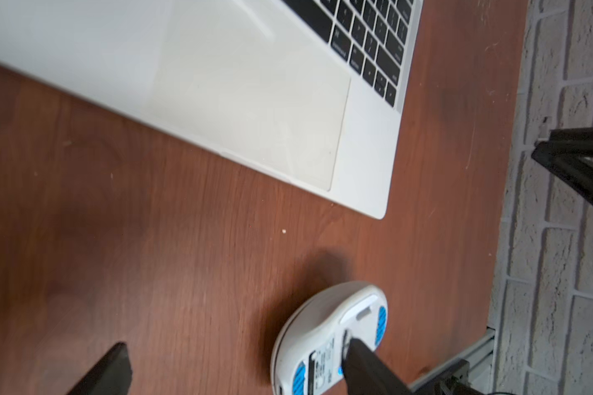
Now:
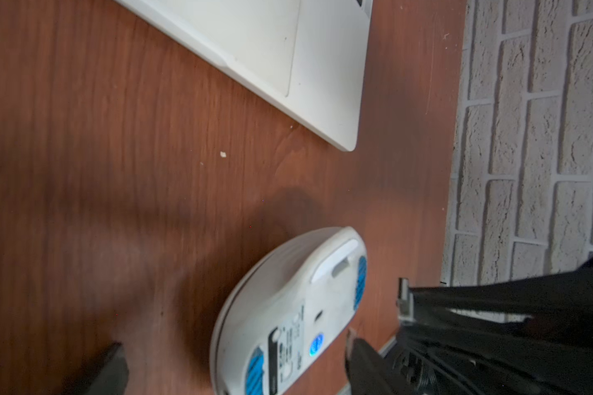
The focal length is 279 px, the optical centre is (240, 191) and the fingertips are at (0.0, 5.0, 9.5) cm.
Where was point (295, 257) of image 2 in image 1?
[329, 303]
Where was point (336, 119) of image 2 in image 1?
[368, 198]
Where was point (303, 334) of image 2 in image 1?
[333, 358]
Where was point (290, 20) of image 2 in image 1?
[334, 139]
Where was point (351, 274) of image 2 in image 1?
[373, 319]
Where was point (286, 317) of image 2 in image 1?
[322, 345]
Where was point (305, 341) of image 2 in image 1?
[334, 363]
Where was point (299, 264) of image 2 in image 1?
[332, 309]
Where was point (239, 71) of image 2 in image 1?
[298, 184]
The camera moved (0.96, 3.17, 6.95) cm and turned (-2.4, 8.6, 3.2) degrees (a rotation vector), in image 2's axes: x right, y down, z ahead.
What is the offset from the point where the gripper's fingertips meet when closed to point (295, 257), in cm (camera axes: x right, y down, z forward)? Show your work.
In image 1: (329, 303)
Lens distortion: small, but non-square pixels can throw off triangulation
Depth by eye ≈ 12.8 cm
Right of the camera ≈ 2.5 cm
Down from the camera ≈ 2.8 cm
Offset = (right, down, depth) − fingertips = (2.5, 2.8, 12.8) − (0.0, 5.0, 9.5) = (2.5, -2.2, 3.3) cm
If I closed now, would that point be between the fingertips? no
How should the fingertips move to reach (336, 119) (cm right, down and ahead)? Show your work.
In image 1: (368, 198)
Lens distortion: small, but non-square pixels can throw off triangulation
Depth by eye ≈ 17.5 cm
Right of the camera ≈ 6.0 cm
Down from the camera ≈ -4.3 cm
Offset = (right, down, depth) − fingertips = (6.0, -4.3, 17.5) − (0.0, 5.0, 9.5) = (6.0, -9.3, 8.0) cm
If I closed now, would that point be between the fingertips? no
